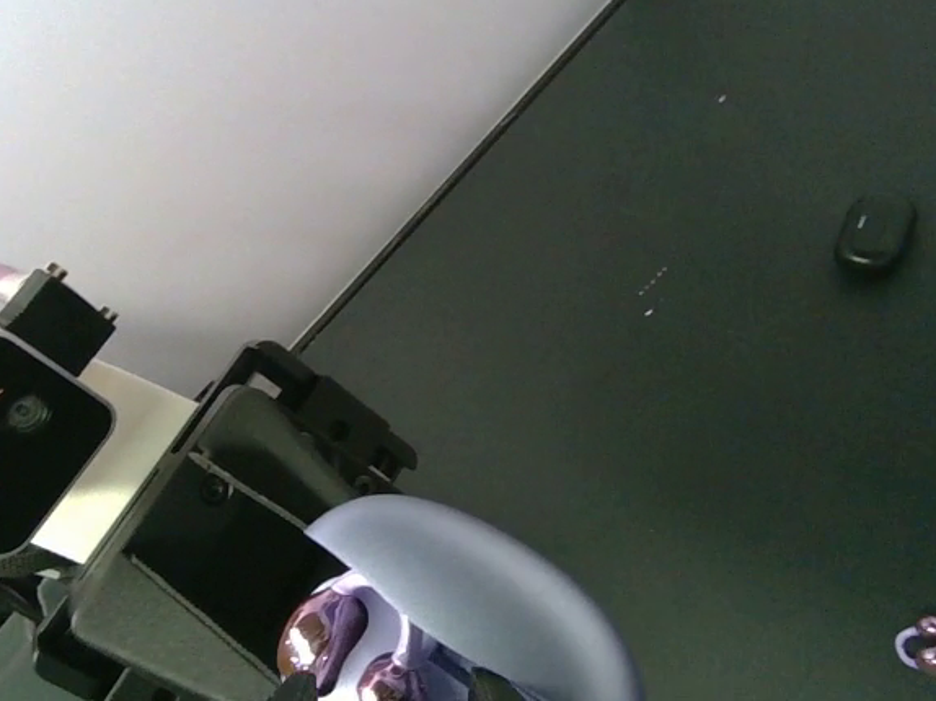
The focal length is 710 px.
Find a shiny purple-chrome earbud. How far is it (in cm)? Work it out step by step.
Pixel: (326, 626)
Opposite edges: (296, 613), (355, 644)
Span in the image = √((355 − 296)² + (644 − 613)²) = 67 px
Real span ≈ 1.2 cm
Distance = focal length × real span / span in the image = 710 × 1.2 / 67 = 12.7 cm
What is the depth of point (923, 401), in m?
0.420
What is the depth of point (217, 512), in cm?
16.4
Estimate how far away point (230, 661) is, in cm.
14.6
